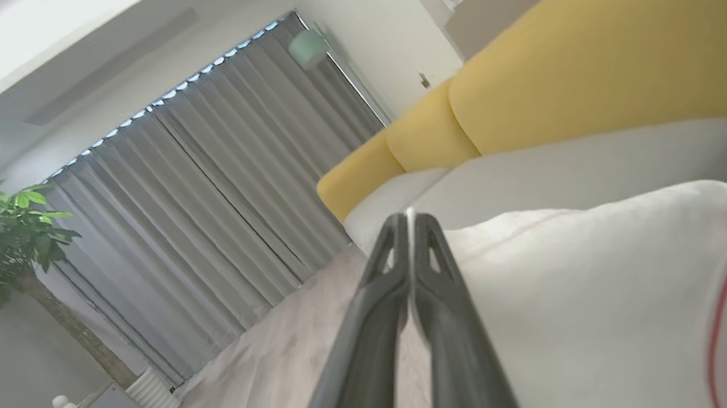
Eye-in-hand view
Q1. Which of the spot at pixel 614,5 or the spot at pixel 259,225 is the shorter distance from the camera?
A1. The spot at pixel 614,5

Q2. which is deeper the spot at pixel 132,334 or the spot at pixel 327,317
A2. The spot at pixel 132,334

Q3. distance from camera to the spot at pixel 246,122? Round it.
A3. 3.4 m

